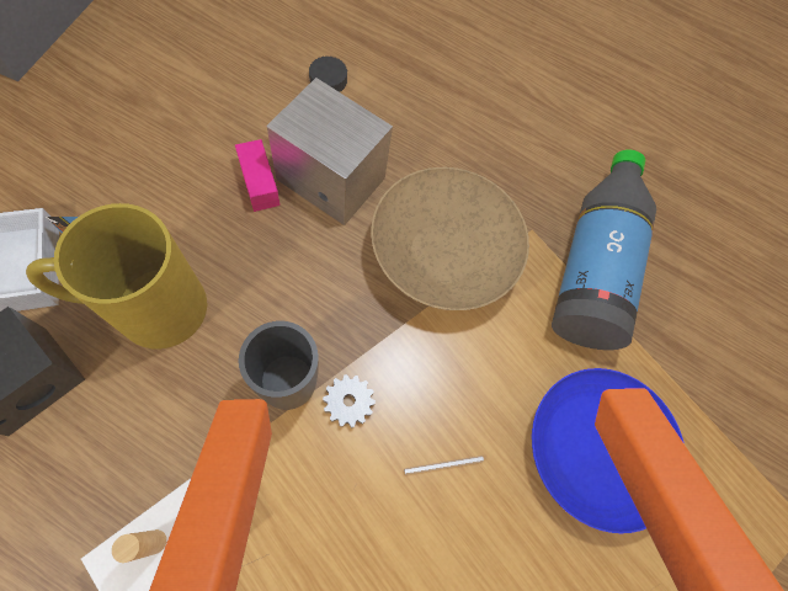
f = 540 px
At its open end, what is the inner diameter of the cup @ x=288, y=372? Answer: Roughly 4.7 cm
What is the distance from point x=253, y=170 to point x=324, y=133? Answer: Roughly 8.4 cm
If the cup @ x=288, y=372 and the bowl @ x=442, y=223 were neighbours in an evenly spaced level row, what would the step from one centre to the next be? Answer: Roughly 18.3 cm
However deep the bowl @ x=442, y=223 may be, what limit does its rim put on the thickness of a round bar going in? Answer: Roughly 13.6 cm
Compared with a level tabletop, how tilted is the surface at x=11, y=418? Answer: Roughly 90°
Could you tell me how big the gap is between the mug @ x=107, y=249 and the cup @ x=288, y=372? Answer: Roughly 6.3 cm
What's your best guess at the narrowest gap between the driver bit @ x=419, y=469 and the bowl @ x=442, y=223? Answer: Roughly 12.0 cm
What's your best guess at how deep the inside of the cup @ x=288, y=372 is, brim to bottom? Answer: Roughly 7.2 cm
